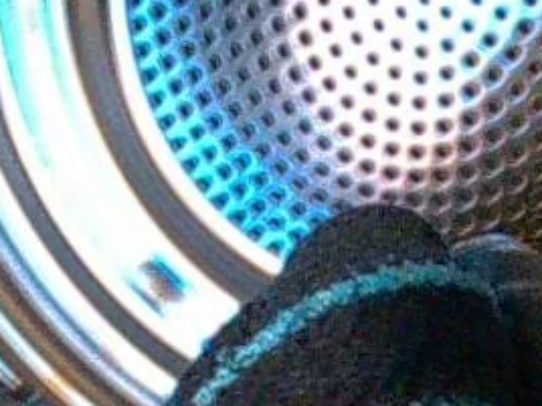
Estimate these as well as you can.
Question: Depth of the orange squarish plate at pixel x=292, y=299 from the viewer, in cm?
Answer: no orange squarish plate visible

Question: Which is farther away in this picture, the spot at x=85, y=75 or the spot at x=251, y=380?
Answer: spot at x=85, y=75

Question: For this image, determine the depth of the spot at x=170, y=156. Use cm.
Answer: 44.9

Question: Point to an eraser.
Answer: not in this picture

Question: Where in the image do you see the washer drum, and how far from the camera (in cm)?
Answer: x=472, y=37, 40.9 cm

